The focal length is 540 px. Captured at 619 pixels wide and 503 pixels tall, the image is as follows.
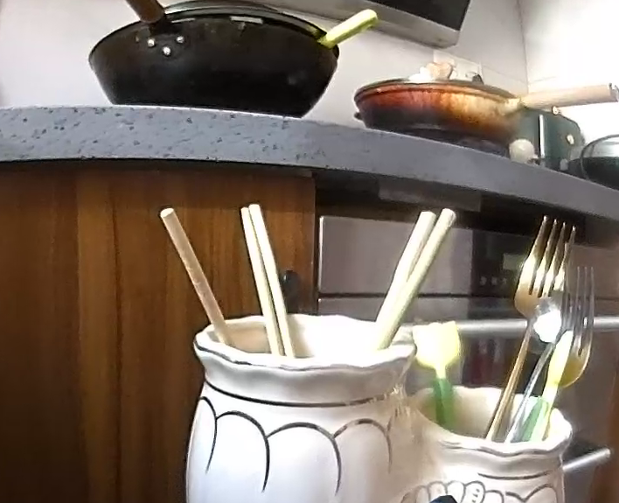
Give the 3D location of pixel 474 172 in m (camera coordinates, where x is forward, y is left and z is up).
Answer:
(0.564, -0.179, 0.089)

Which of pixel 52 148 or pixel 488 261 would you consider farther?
pixel 488 261

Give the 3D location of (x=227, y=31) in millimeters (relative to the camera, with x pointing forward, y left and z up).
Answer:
(611, 87, 269)

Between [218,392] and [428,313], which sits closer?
[218,392]

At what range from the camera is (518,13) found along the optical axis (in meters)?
1.461

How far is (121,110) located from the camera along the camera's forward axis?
0.391 m

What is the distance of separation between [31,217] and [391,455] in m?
0.338

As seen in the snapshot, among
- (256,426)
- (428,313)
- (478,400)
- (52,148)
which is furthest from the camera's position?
(428,313)

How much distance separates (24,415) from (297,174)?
319 mm

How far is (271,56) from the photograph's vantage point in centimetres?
65.9

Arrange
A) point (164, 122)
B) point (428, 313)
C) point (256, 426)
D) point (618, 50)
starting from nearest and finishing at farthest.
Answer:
1. point (256, 426)
2. point (164, 122)
3. point (428, 313)
4. point (618, 50)

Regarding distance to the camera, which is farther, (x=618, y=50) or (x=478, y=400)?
(x=618, y=50)

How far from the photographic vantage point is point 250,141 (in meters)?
0.441

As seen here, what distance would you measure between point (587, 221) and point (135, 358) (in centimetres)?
75.3

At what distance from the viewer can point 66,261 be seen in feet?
1.310

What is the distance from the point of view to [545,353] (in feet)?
0.816

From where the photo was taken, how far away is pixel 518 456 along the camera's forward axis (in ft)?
0.609

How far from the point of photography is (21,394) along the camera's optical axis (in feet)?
1.255

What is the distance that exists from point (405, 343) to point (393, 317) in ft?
0.057

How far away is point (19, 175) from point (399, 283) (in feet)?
1.030

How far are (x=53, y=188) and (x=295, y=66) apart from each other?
0.404 metres

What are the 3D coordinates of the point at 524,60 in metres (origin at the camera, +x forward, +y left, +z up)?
(1.463, -0.653, 0.589)

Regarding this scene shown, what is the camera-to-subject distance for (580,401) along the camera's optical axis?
737 millimetres
